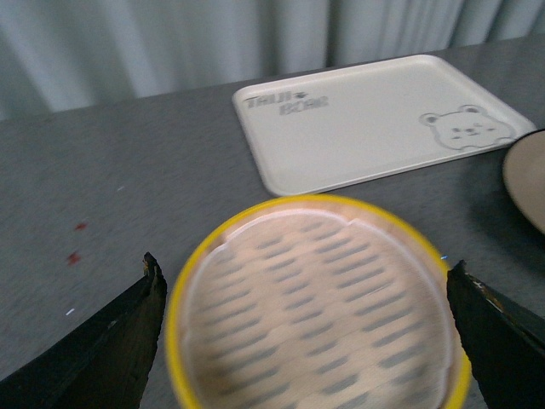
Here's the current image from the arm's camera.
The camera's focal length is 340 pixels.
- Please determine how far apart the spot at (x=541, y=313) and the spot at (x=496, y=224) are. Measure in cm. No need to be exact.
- 10 centimetres.
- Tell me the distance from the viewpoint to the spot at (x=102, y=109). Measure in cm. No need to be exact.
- 60 centimetres.
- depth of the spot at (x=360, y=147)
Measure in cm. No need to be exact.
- 47 centimetres.
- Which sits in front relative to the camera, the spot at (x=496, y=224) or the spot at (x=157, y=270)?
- The spot at (x=157, y=270).
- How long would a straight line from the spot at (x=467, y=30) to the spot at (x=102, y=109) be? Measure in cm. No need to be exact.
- 72 centimetres.
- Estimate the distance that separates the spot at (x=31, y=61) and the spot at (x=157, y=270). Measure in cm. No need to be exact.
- 60 centimetres.
